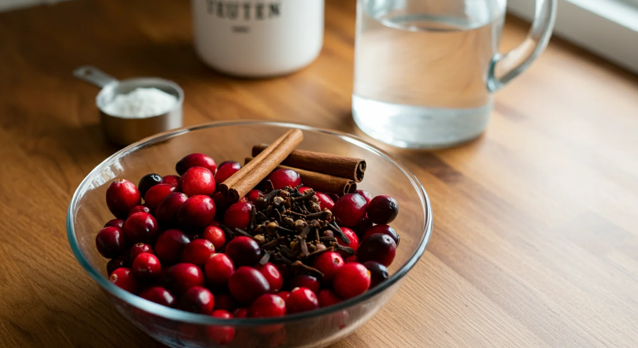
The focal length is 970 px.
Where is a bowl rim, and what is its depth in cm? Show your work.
Location: (242, 321)
Edges: (69, 237), (431, 224)
Apparent size = sqrt((431 - 69)^2 + (237 - 224)^2) = 362 px
True size: about 15.6 cm
Distance = focal length * true size / apparent size = 970 * 15.6 / 362 = 41.8 cm
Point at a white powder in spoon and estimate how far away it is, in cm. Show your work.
Location: (141, 103)
Edges: (104, 108), (176, 99)
Apparent size = sqrt((176 - 104)^2 + (108 - 99)^2) = 73 px
True size: about 4.6 cm
Distance = focal length * true size / apparent size = 970 * 4.6 / 73 = 61.1 cm
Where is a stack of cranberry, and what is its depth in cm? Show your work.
Location: (236, 273)
Edges: (98, 232), (392, 260)
Apparent size = sqrt((392 - 98)^2 + (260 - 232)^2) = 295 px
True size: about 13.7 cm
Distance = focal length * true size / apparent size = 970 * 13.7 / 295 = 45.0 cm
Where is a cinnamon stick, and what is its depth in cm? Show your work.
Location: (323, 163)
Edges: (253, 149), (365, 170)
Apparent size = sqrt((365 - 253)^2 + (170 - 149)^2) = 114 px
True size: about 6.1 cm
Distance = focal length * true size / apparent size = 970 * 6.1 / 114 = 51.9 cm
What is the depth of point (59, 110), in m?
0.65
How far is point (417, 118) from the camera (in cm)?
60.3
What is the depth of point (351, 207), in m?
0.48
